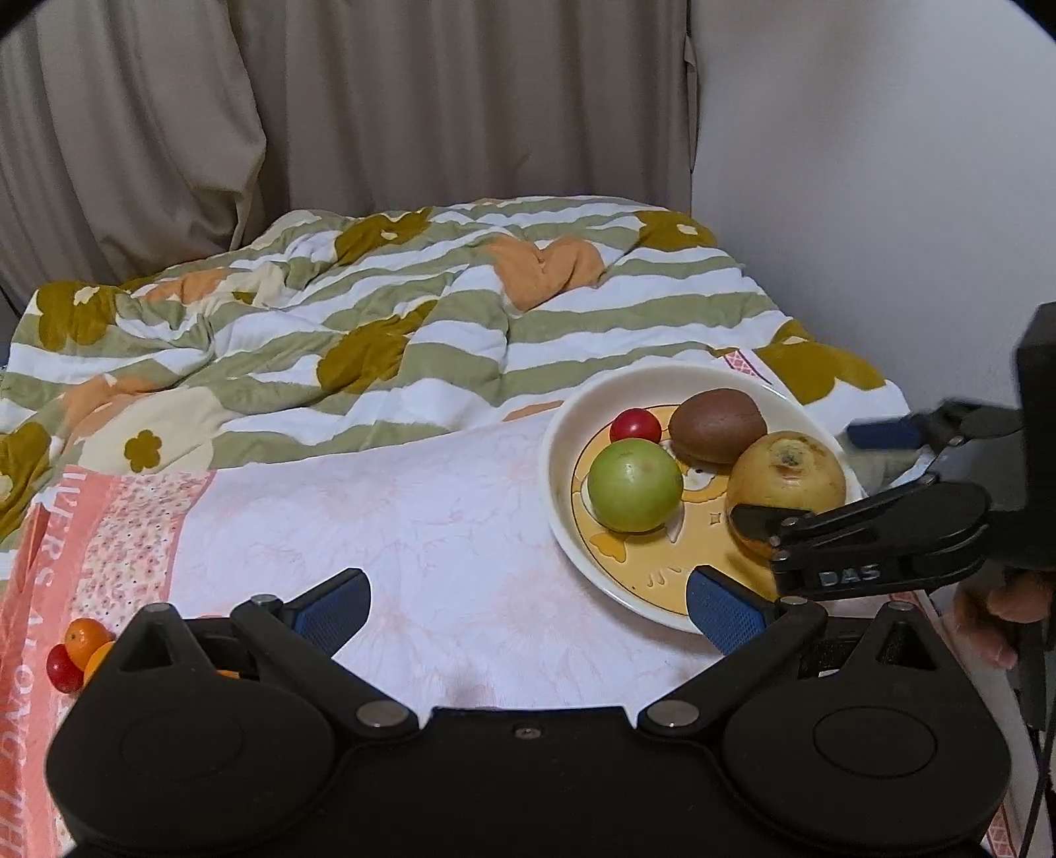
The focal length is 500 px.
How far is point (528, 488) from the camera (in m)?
0.307
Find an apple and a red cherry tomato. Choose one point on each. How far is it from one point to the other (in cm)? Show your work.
Apple: at (632, 480), depth ≈ 25.0 cm
Red cherry tomato: at (635, 421), depth ≈ 30.2 cm
Difference across the image ≈ 3.7 cm
Depth difference = 30.2 − 25.0 = 5.2 cm
Total distance = √(difference across the image² + depth difference²) = √(3.7² + 5.2²) = 6.4 cm
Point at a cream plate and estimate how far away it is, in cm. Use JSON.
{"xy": [643, 573], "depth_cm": 26.0}
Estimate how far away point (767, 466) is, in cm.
23.8
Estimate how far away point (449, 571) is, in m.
0.270
